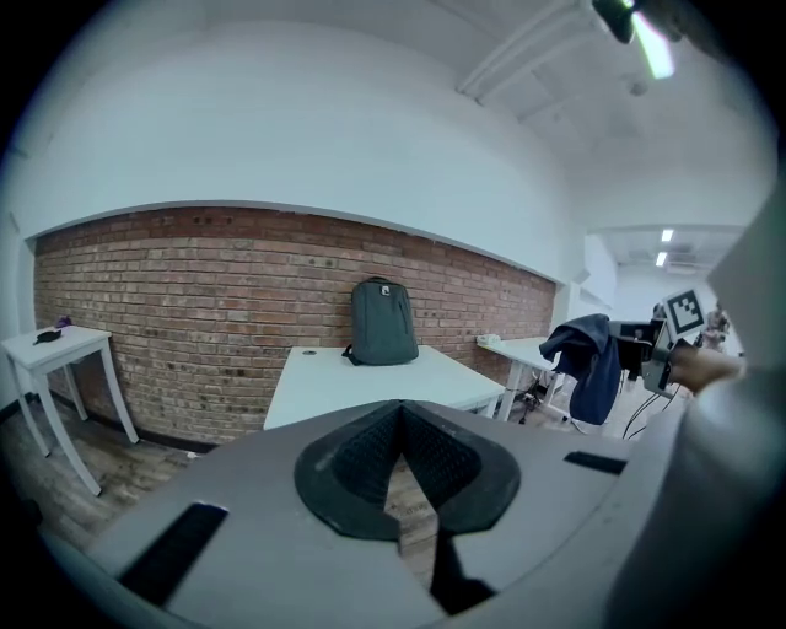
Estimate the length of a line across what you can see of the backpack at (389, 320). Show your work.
Physical span ≈ 26.5 cm
Endpoints: (353, 320), (412, 320)
Span in pixels = 412 − 353 = 59 px
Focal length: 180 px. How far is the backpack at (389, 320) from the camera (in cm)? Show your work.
Depth = focal length × physical span ÷ span in pixels = 180 × 26.5 ÷ 59 = 80.8 cm
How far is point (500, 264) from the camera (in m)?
1.36
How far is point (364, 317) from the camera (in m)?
0.77
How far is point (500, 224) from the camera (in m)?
1.12
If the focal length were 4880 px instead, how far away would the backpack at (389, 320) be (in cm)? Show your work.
Depth = focal length × physical span ÷ span in pixels = 4880 × 26.5 ÷ 59 = 2191.9 cm
